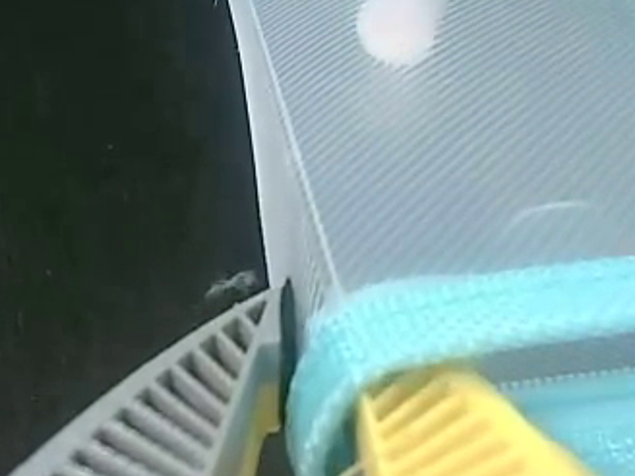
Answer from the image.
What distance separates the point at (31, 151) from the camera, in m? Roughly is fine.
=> 0.30
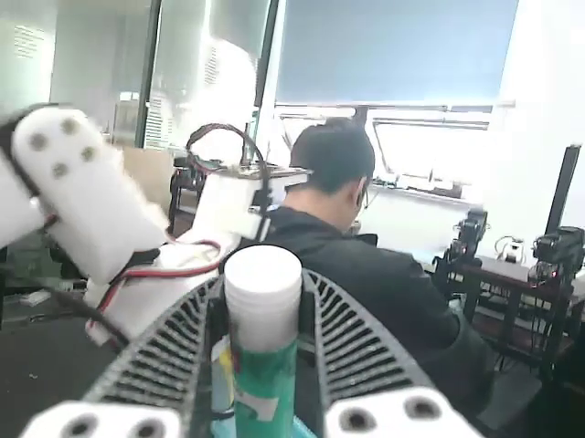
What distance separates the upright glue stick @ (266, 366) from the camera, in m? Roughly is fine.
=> 0.13
